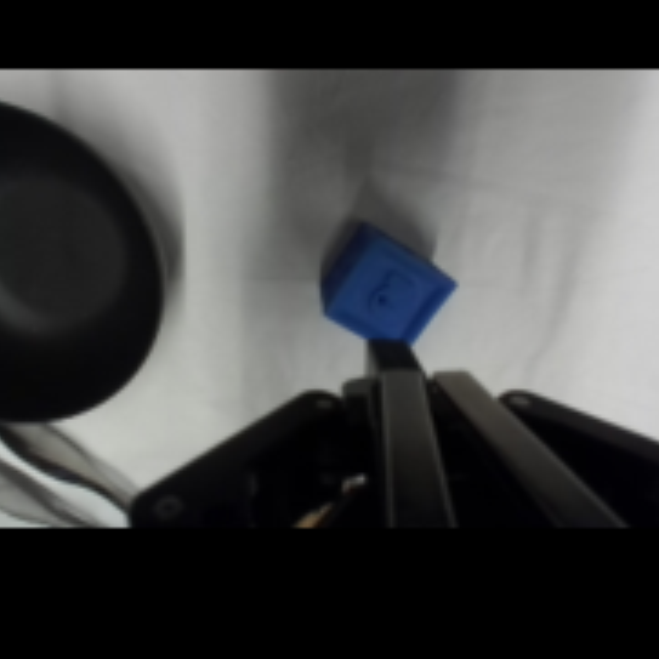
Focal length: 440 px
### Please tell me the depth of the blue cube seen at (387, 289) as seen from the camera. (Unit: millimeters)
252 mm.

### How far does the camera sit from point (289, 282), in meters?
0.293 m.

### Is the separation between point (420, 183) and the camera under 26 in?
Yes.

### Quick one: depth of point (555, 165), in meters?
0.279 m.

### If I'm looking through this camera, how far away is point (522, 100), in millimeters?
264 mm.

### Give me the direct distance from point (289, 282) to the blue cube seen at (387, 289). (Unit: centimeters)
7.3 cm.

